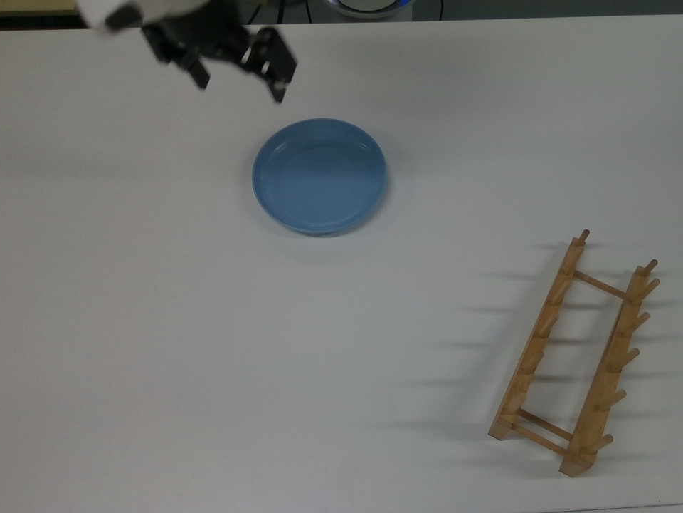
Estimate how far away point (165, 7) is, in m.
0.540
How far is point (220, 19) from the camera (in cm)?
58.9
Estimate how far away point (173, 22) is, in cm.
57.2
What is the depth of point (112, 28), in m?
0.538
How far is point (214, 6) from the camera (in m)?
0.572
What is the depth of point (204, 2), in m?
0.571
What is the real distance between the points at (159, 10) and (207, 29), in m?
0.052
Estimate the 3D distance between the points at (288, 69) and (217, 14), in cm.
10.1
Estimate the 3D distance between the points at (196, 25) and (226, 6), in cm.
3.4
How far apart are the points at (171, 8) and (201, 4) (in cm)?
3.3
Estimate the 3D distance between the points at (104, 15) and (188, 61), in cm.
14.2
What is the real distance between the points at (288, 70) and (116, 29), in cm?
17.5
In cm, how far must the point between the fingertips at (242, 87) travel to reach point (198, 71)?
4.9
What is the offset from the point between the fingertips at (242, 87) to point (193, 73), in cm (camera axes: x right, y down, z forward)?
-4.6, -1.0, -2.5
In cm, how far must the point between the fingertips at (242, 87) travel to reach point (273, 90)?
5.5
